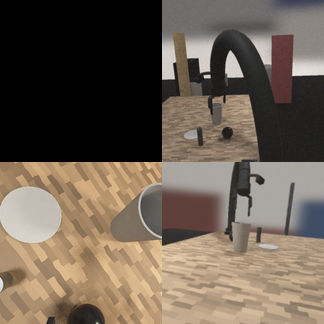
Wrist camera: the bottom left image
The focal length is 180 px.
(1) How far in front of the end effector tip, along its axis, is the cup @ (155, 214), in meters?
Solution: ~0.164 meters
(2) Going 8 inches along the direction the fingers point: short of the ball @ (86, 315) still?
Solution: No
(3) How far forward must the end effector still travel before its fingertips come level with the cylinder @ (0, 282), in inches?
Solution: ~1.8 inches
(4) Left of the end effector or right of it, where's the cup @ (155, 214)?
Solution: Right
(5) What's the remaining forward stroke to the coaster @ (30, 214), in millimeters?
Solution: ~158 millimeters
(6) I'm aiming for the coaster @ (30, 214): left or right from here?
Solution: Left
